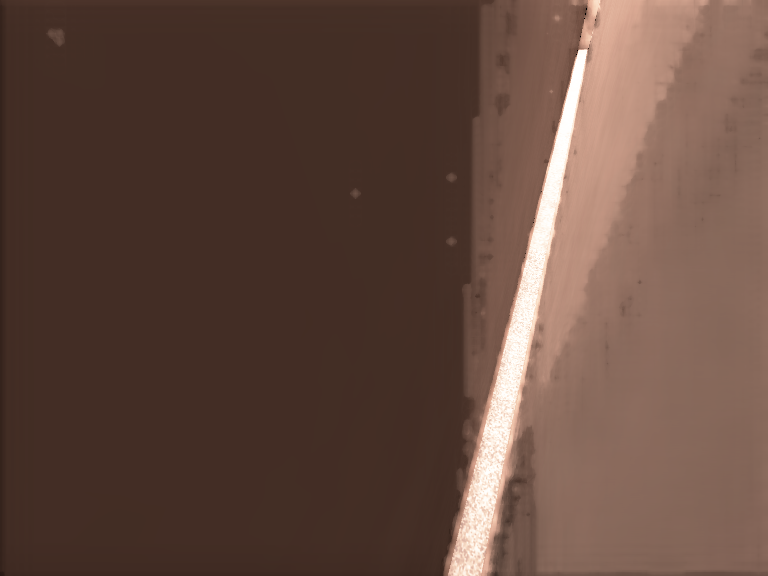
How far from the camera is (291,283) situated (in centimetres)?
5.8

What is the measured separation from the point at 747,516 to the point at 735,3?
0.528 ft

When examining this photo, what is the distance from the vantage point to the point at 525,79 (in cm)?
27.3

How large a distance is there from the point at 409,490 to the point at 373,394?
11.7cm

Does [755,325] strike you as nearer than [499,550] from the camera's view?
Yes

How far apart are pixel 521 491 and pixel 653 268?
1.268 feet

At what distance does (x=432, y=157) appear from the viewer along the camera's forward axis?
109 millimetres

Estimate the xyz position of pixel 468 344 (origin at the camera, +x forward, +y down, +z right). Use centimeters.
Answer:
(29.5, 4.8, 7.2)

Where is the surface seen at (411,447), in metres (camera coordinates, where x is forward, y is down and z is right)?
(0.171, 0.078, 0.014)

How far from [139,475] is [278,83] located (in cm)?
5.1

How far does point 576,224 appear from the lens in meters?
0.502

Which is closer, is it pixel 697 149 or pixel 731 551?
pixel 731 551

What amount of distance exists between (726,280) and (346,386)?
9.8 cm

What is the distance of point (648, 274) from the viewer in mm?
146

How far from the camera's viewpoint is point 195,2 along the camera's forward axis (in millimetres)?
34

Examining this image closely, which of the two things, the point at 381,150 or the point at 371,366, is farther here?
the point at 371,366

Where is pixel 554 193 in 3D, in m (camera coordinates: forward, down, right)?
(1.511, -0.410, 0.739)

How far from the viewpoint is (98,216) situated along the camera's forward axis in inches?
1.21

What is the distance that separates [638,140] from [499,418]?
0.815m

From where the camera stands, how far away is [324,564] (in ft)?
0.320

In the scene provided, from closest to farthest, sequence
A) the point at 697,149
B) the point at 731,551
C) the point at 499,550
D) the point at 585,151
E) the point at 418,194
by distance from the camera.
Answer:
the point at 731,551
the point at 418,194
the point at 697,149
the point at 499,550
the point at 585,151

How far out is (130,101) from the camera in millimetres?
31

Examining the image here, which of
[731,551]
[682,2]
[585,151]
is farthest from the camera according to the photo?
[585,151]
